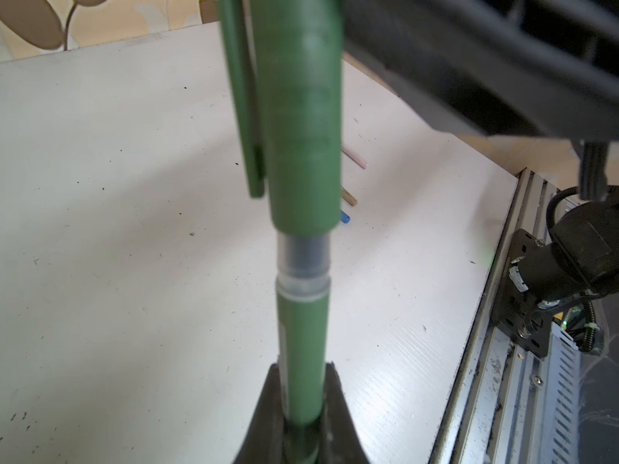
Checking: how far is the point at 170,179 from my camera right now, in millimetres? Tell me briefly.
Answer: The point at 170,179 has a depth from the camera of 327 mm.
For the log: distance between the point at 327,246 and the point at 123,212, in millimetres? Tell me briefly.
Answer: The point at 327,246 and the point at 123,212 sit about 323 mm from each other.
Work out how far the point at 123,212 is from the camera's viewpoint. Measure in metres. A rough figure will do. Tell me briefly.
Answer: The depth of the point at 123,212 is 0.29 m.
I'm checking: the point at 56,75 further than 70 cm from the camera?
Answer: No.
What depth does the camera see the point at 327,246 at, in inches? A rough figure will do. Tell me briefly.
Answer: The depth of the point at 327,246 is 2 in.
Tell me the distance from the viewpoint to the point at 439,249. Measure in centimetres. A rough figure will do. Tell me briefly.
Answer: The camera sees the point at 439,249 at a depth of 38 cm.
